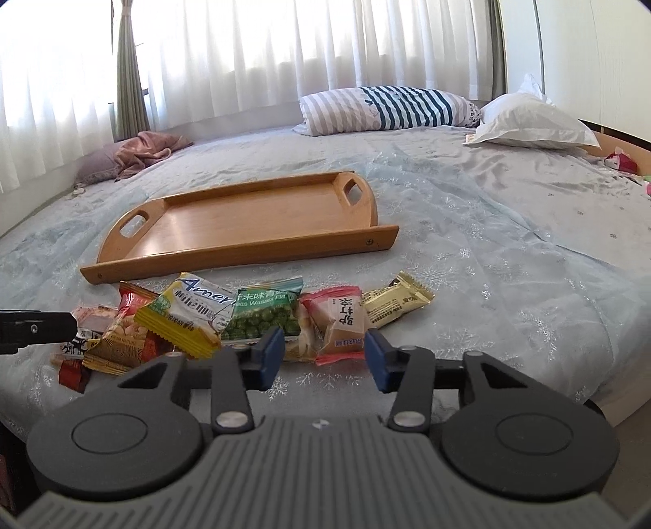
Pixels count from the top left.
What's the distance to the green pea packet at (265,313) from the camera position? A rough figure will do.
Around 19 cm
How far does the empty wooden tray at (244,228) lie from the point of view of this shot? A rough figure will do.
Around 38 cm
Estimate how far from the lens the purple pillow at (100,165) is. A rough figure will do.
Around 109 cm
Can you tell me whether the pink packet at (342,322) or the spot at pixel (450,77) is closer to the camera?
The pink packet at (342,322)
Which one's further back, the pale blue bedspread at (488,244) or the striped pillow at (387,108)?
The striped pillow
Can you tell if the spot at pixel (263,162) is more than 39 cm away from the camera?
Yes
